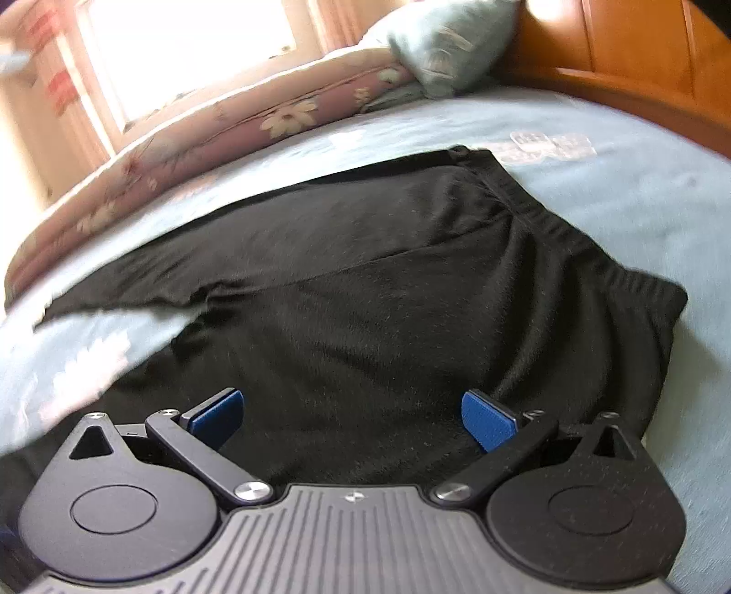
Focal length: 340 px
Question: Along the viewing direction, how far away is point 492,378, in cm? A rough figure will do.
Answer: About 15 cm.

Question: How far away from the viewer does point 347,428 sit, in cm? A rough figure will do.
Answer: About 16 cm.

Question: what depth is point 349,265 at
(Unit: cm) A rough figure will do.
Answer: About 26 cm.

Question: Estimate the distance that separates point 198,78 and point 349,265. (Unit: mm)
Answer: About 2618 mm.

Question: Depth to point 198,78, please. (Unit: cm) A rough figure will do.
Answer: About 187 cm.

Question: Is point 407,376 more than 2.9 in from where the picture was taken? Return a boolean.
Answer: True

